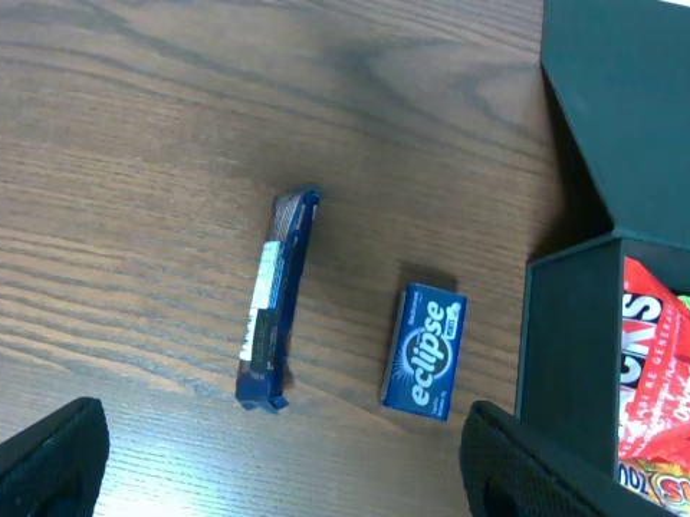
> How much does the wrist need to advance for the fingertips to be even with the dark blue foil snack pack at (x=263, y=354)? [cm]
about 14.5 centimetres
> left or right of the gripper, the blue Eclipse gum pack at (x=419, y=379)?
right
> Where is the dark blue foil snack pack at (x=263, y=354) left-right relative to the gripper fingers, and how far? [cm]
left: 0.9 centimetres
> How far must the end effector move forward until its tips are level with the blue Eclipse gum pack at (x=419, y=379)? [cm]
about 14.6 centimetres
